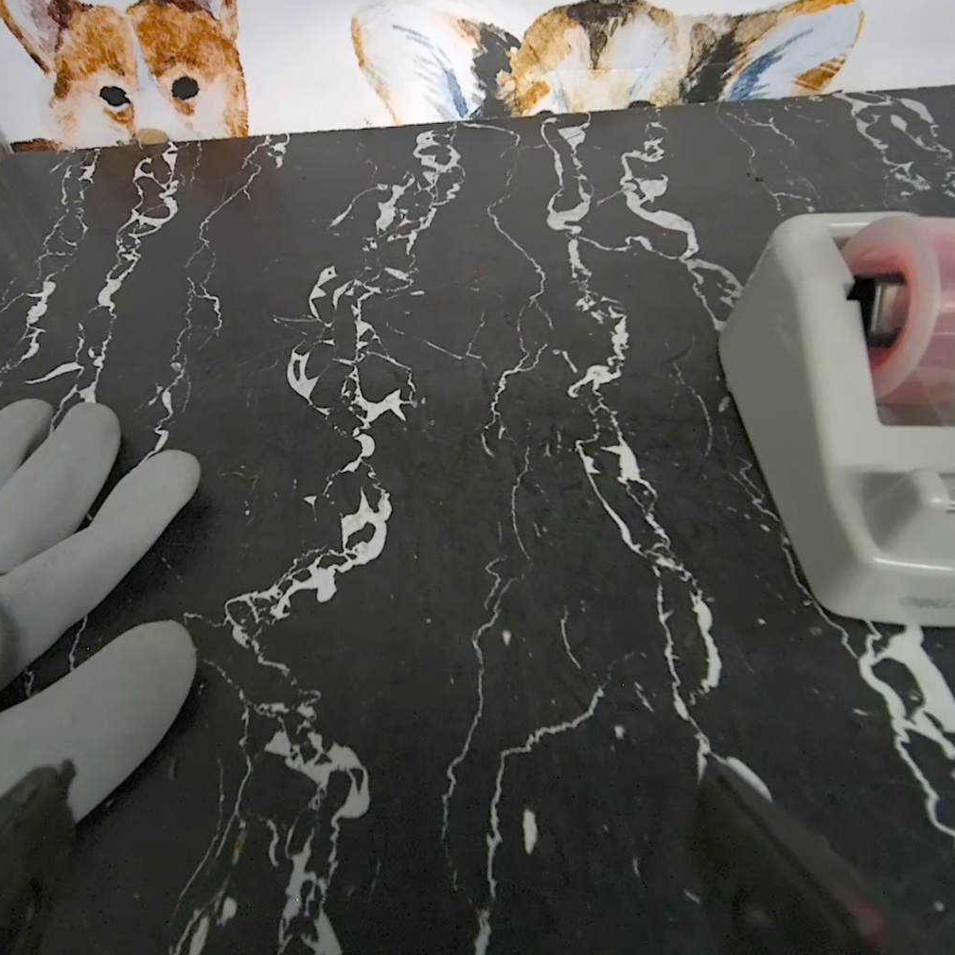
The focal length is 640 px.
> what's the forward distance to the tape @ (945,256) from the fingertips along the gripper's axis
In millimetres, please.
Around 109 mm.
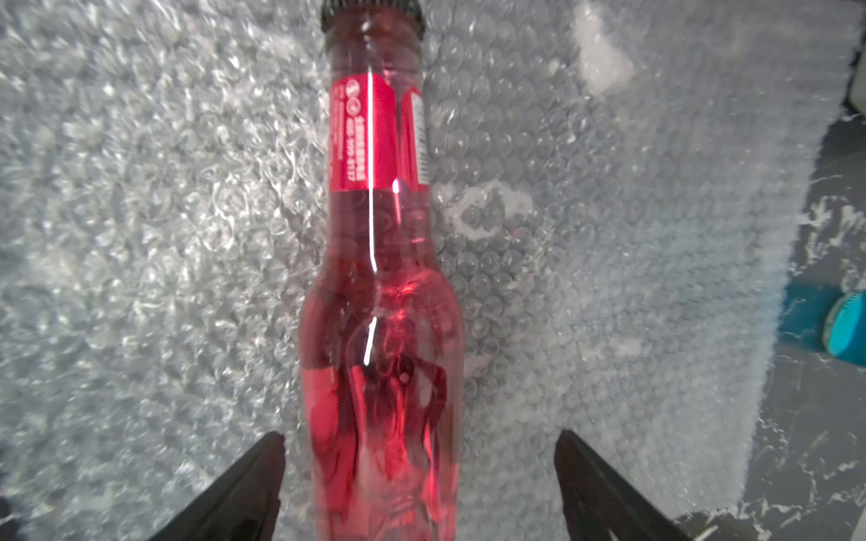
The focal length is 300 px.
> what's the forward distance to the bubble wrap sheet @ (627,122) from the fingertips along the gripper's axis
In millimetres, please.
Around 99 mm.
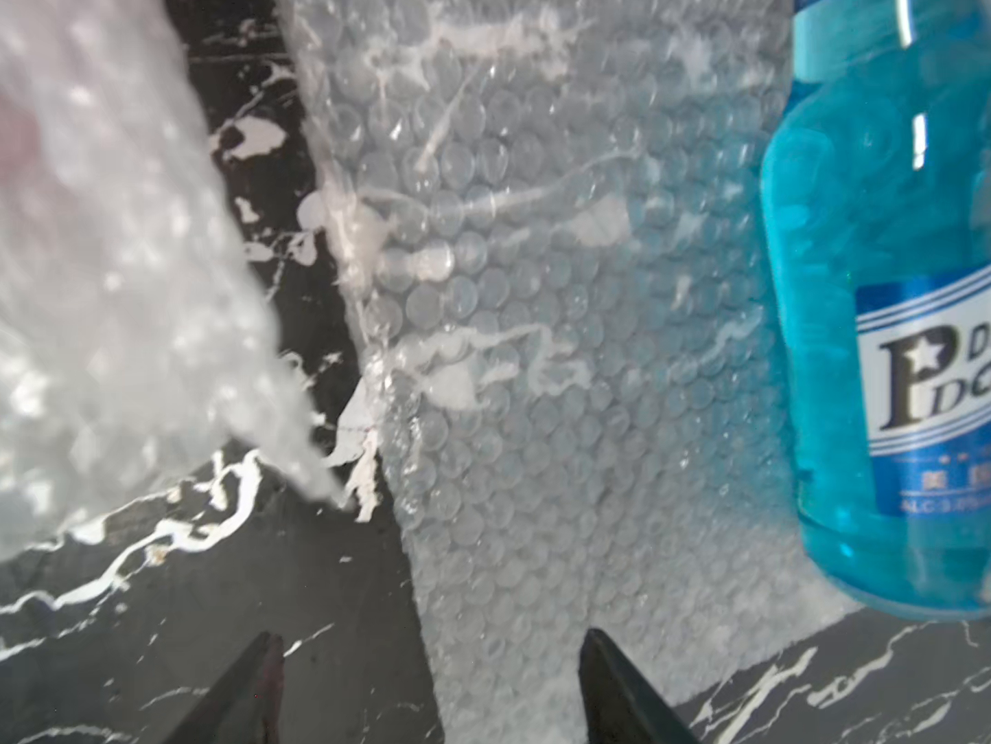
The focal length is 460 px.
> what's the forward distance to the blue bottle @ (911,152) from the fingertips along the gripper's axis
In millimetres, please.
Around 54 mm.
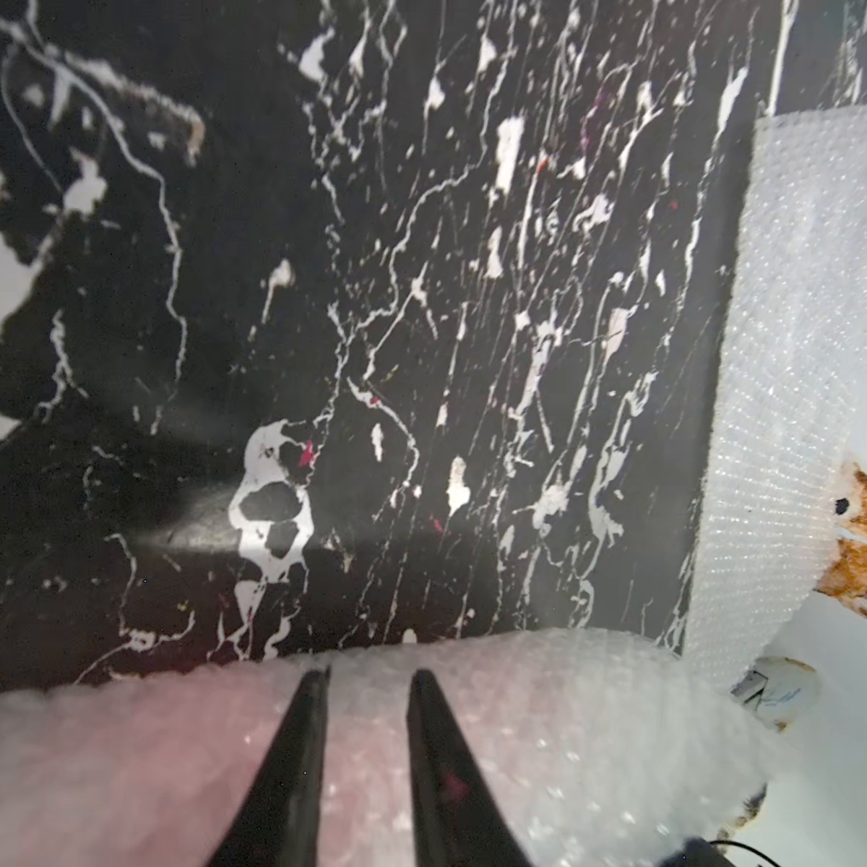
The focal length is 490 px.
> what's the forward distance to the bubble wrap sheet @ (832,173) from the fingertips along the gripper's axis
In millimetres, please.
Around 258 mm.
